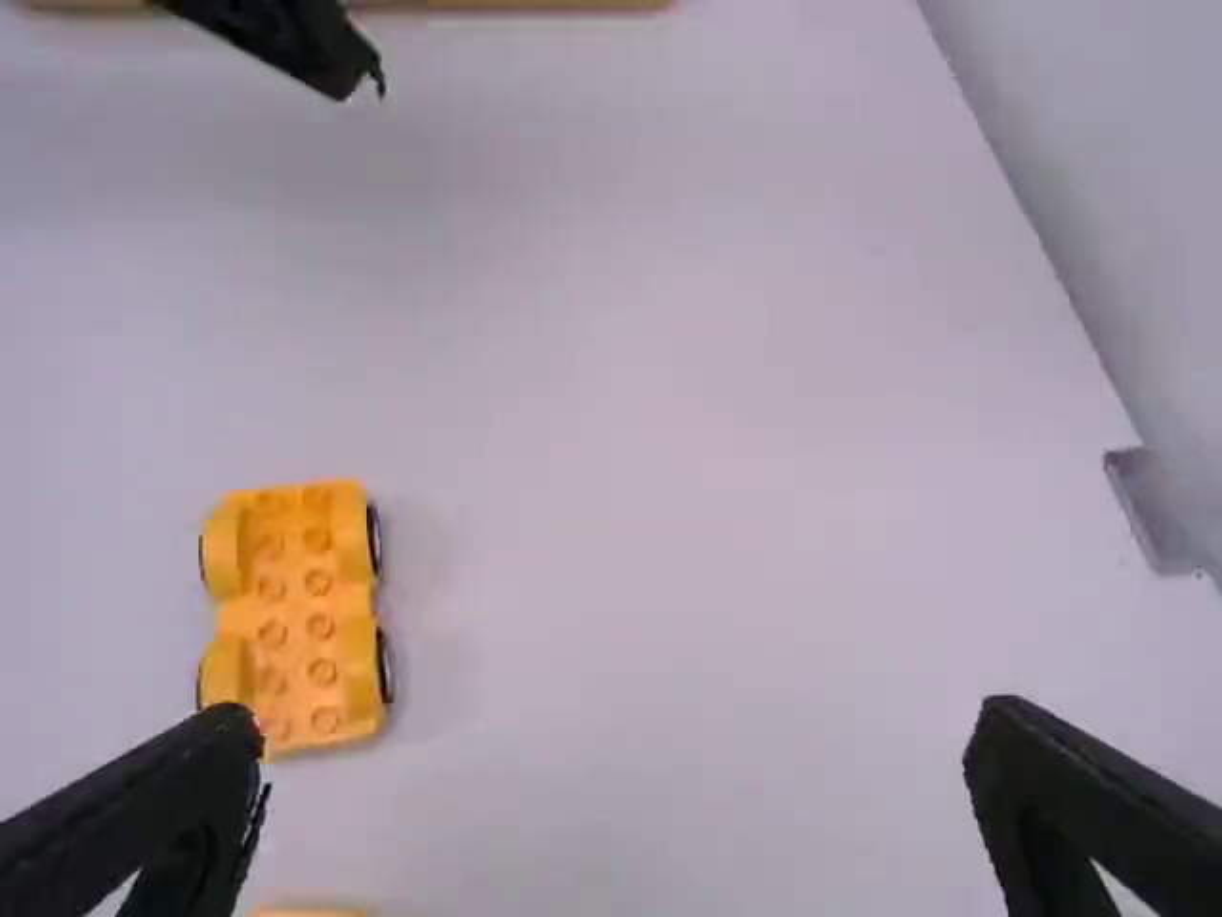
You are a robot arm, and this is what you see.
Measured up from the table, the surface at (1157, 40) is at 0.07m.
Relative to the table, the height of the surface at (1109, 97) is 0.04m.
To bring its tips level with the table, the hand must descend 0.20m.
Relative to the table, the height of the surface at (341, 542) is 0.03m.
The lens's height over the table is 0.30m.
